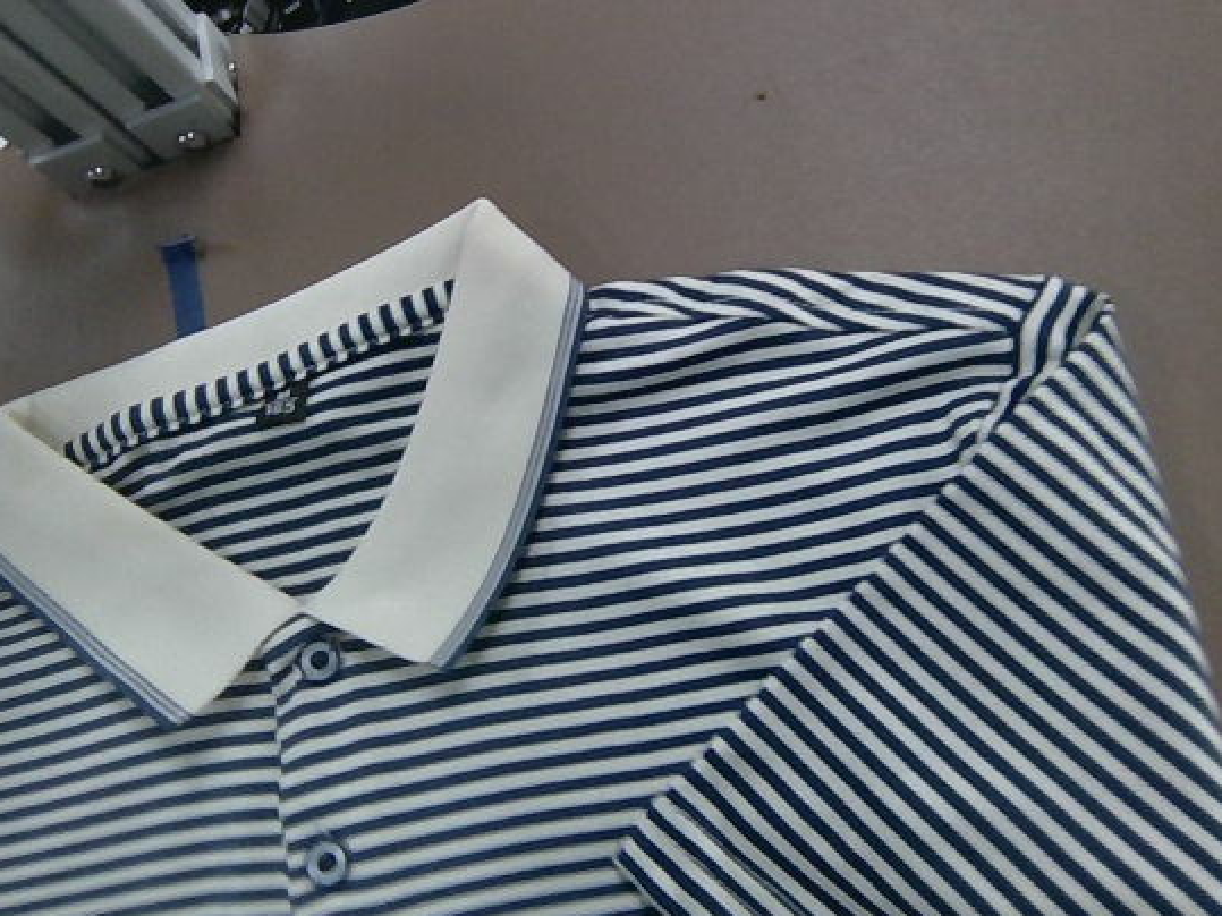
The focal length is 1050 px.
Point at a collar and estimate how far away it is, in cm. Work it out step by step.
Position in the image: (273, 513)
Opposite edges: (44, 613), (562, 390)
Span in pixels = √((562 − 44)² + (613 − 390)²) = 564 px
True span ≈ 15.8 cm
Distance = focal length × true span / span in pixels = 1050 × 15.8 / 564 = 29.4 cm
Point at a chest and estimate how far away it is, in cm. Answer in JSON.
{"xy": [545, 762], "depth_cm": 25.7}
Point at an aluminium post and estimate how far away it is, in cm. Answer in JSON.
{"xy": [46, 39], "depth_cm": 28.6}
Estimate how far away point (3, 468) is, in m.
0.30
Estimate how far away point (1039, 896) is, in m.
0.22
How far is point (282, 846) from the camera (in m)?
0.26
